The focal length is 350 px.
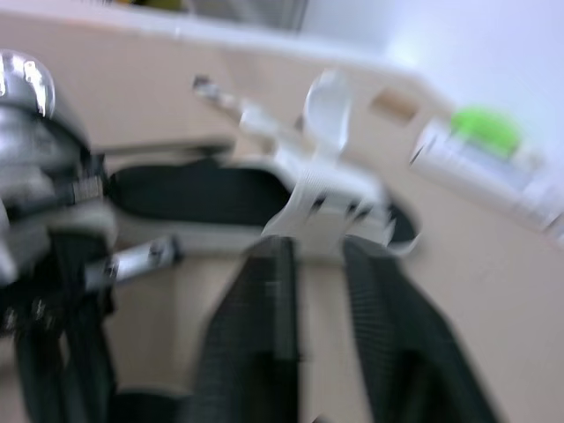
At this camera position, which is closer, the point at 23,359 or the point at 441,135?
the point at 23,359

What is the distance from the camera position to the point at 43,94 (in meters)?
0.165

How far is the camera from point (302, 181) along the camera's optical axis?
0.223 metres

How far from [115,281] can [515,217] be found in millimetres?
477

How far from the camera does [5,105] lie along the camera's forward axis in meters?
0.154

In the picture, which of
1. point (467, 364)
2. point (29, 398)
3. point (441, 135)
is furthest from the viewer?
point (441, 135)

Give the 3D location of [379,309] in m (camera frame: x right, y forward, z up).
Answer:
(0.019, 0.067, -0.019)

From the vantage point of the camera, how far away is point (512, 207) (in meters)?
0.452

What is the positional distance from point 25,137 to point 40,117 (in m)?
0.011

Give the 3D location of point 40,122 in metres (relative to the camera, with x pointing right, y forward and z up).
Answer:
(-0.113, 0.158, 0.042)

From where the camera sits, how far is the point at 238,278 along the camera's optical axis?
7.3 centimetres

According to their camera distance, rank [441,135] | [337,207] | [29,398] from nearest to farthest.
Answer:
[29,398] < [337,207] < [441,135]

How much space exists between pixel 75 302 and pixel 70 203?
45 millimetres

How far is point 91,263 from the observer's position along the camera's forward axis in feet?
0.500

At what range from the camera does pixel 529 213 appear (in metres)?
0.452

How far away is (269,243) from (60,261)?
0.114 meters

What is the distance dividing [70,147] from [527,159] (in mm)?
600

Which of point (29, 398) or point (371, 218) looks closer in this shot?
point (29, 398)

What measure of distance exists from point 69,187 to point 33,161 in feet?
0.059

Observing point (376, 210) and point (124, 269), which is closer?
point (124, 269)

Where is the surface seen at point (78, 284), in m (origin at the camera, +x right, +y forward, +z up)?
(-0.090, 0.150, -0.031)

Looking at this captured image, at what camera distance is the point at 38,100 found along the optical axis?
0.162m

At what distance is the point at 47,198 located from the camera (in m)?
0.150
